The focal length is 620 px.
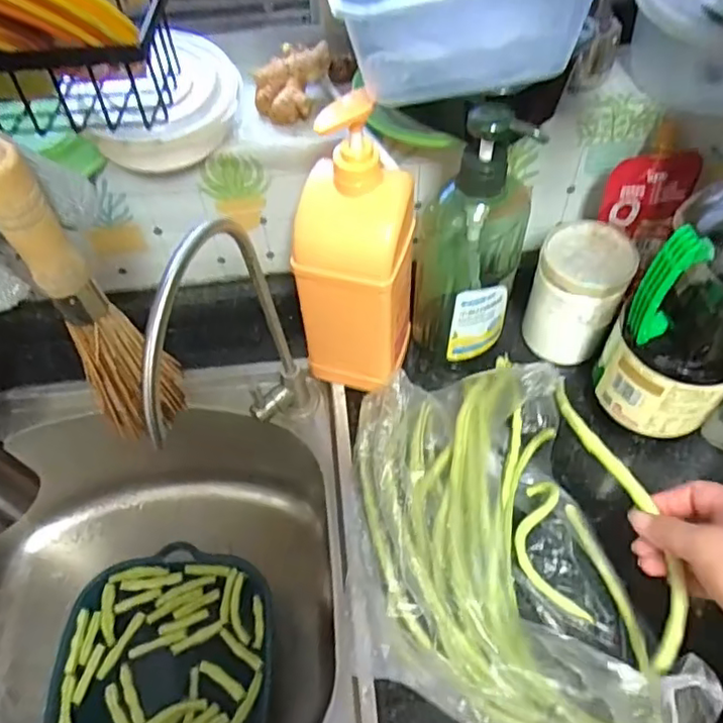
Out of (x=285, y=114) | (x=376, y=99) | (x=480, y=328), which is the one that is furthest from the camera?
(x=480, y=328)

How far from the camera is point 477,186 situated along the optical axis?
474 mm

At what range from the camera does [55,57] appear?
0.390m

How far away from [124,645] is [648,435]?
0.545 metres

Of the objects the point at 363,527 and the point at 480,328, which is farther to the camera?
the point at 480,328

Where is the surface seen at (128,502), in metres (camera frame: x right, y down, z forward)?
(-0.293, 0.177, 0.783)

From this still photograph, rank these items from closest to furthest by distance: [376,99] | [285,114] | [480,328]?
[376,99] < [285,114] < [480,328]

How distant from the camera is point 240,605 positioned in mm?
639

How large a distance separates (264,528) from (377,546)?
26.8cm

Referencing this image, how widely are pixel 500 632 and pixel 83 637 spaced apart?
1.375ft

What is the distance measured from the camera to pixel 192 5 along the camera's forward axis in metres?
0.559

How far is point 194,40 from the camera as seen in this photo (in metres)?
0.513

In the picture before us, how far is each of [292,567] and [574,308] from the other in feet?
1.410

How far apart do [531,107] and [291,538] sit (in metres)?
0.529

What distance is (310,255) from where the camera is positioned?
1.651ft

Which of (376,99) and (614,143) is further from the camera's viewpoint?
(614,143)

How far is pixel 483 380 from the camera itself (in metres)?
0.583

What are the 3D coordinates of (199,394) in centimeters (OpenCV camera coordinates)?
(-16.9, 3.4, 65.0)

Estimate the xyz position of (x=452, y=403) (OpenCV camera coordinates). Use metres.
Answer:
(0.089, 0.041, 0.604)

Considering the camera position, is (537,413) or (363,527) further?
(537,413)

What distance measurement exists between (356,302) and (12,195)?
27.9 cm

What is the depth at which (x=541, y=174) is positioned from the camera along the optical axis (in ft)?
1.925

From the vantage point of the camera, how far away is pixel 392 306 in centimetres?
52.9
